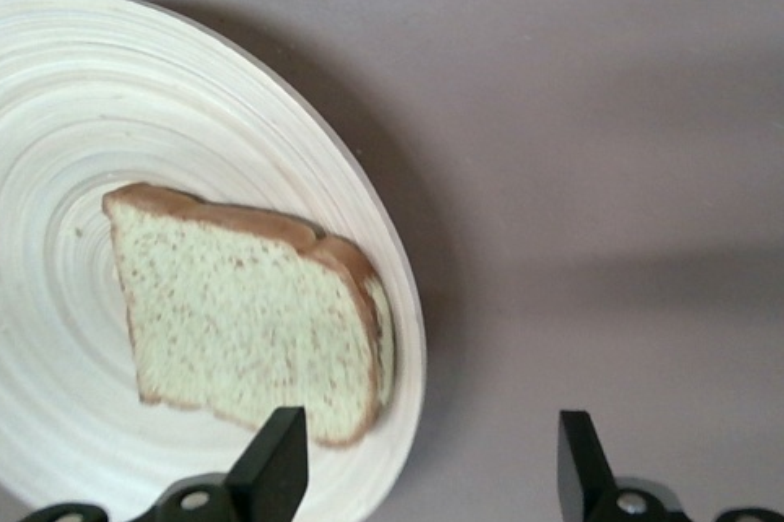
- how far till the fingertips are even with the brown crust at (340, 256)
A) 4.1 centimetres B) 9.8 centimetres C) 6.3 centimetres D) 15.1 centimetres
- B
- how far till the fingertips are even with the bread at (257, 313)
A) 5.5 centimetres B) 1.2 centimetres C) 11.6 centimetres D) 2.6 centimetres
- C
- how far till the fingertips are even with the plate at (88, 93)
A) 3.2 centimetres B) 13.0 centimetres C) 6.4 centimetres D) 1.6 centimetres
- B
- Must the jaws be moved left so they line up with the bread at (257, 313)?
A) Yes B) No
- A
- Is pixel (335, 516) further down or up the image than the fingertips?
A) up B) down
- B
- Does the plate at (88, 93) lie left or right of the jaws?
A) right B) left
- B
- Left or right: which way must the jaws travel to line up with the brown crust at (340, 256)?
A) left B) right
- A
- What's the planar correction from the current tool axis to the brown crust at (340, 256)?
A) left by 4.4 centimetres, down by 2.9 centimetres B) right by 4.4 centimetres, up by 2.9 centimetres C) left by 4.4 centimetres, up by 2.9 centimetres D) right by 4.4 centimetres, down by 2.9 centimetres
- C
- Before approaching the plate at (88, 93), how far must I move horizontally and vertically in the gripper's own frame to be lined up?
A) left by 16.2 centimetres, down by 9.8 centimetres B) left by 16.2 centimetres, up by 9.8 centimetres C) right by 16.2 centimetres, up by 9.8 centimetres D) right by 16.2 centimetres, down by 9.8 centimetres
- B
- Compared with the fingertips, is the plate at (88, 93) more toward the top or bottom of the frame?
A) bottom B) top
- B
